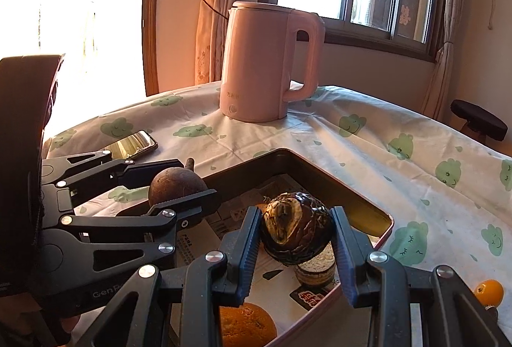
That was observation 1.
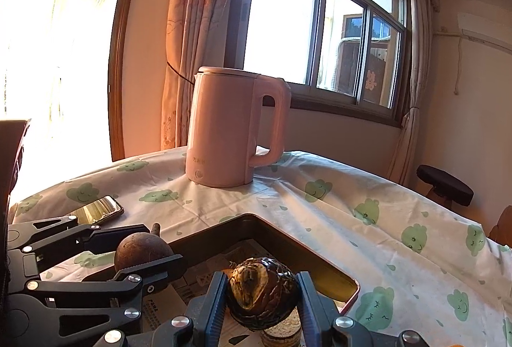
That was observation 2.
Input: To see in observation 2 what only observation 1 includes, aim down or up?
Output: Down.
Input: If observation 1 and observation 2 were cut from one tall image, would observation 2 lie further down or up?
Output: Up.
